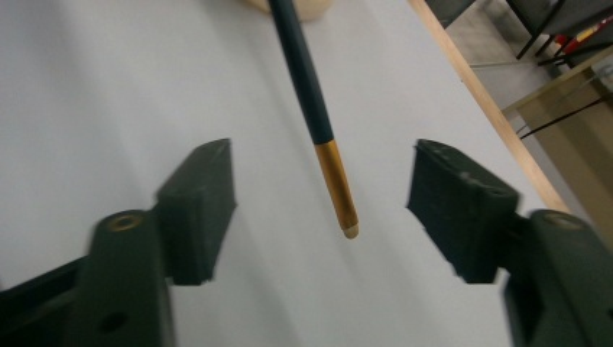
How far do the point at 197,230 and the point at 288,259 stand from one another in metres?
0.09

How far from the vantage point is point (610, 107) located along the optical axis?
3.610ft

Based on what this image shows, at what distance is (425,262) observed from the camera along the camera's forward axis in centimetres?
20.8

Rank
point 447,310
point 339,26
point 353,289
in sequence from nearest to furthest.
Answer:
point 353,289
point 447,310
point 339,26

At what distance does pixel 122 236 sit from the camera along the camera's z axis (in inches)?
2.58

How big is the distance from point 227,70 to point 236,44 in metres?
0.03

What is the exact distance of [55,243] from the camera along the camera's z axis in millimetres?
120

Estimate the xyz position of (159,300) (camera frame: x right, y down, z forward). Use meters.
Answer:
(-0.024, 0.021, 0.052)

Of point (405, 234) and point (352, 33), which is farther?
point (352, 33)

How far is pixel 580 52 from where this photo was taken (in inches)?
113.36

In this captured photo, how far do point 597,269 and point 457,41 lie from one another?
263.7cm

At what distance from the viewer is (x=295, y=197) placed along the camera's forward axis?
0.18 meters

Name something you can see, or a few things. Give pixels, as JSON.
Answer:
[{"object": "dark pencil", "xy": [307, 80]}]

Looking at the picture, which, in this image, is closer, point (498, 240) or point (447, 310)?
point (498, 240)

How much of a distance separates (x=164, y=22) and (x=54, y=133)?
94 mm

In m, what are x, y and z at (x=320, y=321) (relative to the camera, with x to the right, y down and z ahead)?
(0.008, 0.074, 0.156)

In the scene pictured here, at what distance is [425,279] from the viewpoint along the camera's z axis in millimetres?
202

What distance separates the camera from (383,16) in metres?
0.33
